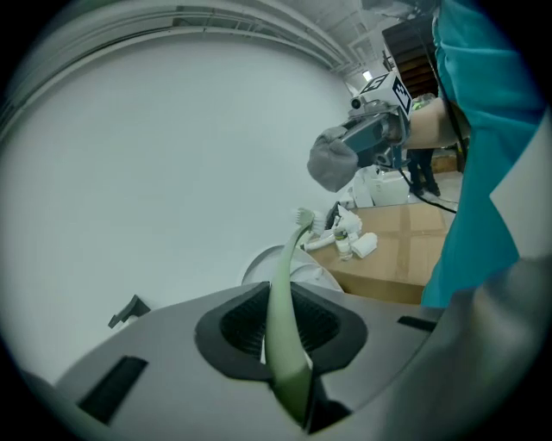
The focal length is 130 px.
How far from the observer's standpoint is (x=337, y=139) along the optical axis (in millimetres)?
143

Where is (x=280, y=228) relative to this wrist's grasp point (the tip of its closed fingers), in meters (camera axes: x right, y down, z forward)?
(0.015, 0.010, 0.661)

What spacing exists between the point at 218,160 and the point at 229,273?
1.824ft

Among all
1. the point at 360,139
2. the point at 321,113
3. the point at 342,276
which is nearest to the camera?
the point at 360,139

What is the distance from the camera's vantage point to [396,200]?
134.5cm

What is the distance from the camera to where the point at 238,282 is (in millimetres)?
360

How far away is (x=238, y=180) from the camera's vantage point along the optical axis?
0.634m

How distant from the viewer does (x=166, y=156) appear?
43.5 centimetres

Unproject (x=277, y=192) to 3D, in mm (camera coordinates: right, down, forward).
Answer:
(2, -153, 768)

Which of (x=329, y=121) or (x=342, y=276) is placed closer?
(x=342, y=276)

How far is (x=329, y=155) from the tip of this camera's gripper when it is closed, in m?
0.144

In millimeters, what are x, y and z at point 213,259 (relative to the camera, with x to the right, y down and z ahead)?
(-291, 192, 548)

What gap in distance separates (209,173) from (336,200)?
1.062 m

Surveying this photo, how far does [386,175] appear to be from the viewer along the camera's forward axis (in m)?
1.510

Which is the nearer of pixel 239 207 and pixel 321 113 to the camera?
pixel 239 207

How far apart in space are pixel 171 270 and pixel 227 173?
510 millimetres

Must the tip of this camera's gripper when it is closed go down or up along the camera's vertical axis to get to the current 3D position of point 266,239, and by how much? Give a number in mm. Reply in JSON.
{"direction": "down", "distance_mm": 68}

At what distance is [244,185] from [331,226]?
23.82 inches

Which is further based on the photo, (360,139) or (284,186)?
(284,186)

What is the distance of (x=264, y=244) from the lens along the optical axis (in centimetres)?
70.4

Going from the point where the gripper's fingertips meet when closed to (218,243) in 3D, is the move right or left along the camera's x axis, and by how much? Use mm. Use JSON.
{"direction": "left", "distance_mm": 277}

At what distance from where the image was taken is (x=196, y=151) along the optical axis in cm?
51.3

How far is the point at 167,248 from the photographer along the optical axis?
438mm

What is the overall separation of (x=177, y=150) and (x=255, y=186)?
425 mm

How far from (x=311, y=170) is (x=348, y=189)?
3.548ft

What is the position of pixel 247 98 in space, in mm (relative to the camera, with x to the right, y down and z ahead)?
(-195, -785, 663)

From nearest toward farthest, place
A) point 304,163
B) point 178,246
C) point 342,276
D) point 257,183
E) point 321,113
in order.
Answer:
point 178,246
point 342,276
point 257,183
point 304,163
point 321,113
